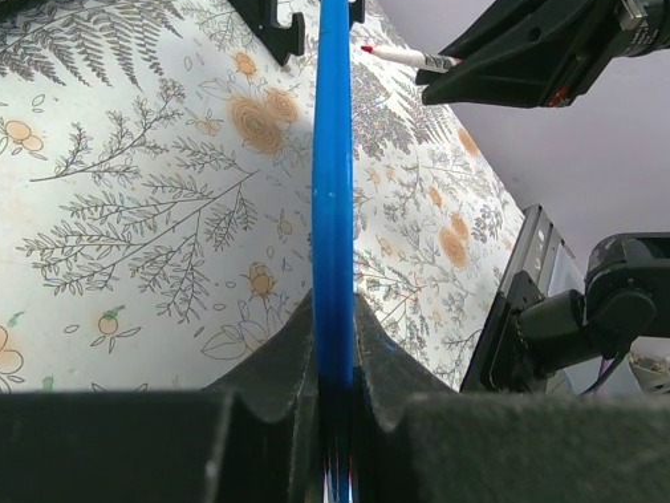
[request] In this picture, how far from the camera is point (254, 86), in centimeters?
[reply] 36.3 cm
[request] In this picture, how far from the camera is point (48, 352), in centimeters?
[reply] 19.2 cm
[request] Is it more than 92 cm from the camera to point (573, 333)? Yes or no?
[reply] No
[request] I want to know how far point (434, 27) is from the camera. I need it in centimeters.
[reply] 67.0 cm
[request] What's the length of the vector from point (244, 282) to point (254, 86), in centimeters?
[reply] 15.8 cm
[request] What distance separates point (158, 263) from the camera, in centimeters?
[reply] 24.3 cm
